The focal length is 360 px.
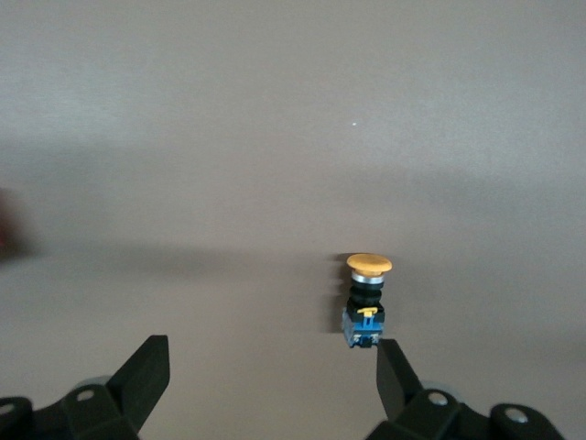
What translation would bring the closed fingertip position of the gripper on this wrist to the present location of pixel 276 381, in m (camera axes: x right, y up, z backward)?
(-0.008, -0.094, -0.186)

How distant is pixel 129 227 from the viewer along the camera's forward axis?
1.007ft

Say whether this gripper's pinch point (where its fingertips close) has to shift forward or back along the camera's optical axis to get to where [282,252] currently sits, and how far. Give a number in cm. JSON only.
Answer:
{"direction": "forward", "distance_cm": 16.0}

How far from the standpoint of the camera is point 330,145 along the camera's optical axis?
0.307 metres

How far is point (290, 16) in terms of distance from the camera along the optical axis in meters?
0.283

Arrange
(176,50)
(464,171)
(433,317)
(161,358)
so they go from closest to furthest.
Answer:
(161,358) → (176,50) → (464,171) → (433,317)

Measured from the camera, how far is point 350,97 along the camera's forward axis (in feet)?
0.985

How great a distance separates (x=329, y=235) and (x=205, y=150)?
131 mm

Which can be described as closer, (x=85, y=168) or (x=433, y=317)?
(x=85, y=168)

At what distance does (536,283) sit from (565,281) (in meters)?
0.031

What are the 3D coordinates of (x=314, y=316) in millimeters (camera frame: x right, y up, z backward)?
(18, -89, -340)

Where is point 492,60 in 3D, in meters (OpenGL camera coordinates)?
(0.169, 0.141, -0.303)

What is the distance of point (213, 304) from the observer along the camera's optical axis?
1.076 feet

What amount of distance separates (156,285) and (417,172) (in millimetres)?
256

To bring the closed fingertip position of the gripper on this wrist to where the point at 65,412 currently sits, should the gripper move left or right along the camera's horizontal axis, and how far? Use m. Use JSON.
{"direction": "left", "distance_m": 0.055}

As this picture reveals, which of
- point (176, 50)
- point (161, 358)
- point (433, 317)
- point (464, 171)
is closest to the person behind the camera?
point (161, 358)

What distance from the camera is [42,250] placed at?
0.304 m

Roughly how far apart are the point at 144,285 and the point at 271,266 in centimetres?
11.6

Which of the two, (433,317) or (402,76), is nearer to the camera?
(402,76)

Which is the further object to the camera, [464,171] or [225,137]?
[464,171]

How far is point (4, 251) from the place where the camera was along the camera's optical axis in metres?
0.301

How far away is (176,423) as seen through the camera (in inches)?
13.80

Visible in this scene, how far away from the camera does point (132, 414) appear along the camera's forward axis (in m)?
0.118

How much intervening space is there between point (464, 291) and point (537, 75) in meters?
0.206

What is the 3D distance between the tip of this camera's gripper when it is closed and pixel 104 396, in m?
0.075

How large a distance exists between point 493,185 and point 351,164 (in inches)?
5.36

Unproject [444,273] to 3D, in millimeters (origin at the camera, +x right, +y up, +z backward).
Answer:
(144, -48, -342)
